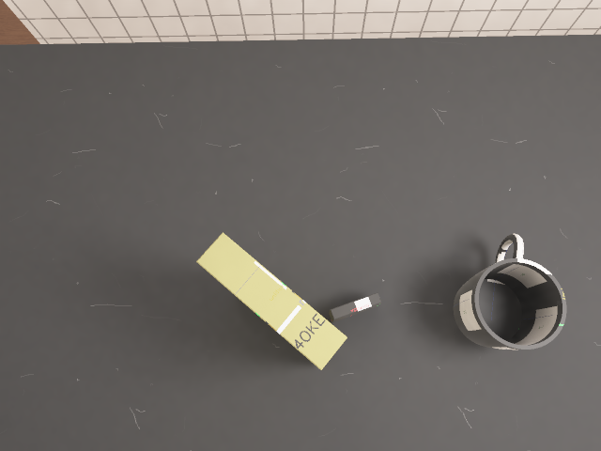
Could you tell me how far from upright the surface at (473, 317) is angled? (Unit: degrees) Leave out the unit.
0
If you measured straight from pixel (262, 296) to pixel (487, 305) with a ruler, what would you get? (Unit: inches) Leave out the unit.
12.5
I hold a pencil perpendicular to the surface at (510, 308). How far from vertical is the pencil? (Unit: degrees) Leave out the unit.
0
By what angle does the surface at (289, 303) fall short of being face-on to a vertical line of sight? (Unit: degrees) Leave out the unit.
0
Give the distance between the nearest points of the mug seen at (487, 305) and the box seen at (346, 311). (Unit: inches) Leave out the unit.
3.4
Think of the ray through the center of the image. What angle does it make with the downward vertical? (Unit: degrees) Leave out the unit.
15
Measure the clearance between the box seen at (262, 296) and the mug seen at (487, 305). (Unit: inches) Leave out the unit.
5.5
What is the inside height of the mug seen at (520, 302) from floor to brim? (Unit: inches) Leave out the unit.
3.4
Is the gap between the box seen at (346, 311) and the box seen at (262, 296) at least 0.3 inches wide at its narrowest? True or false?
true
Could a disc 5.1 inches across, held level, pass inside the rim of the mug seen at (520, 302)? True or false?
false
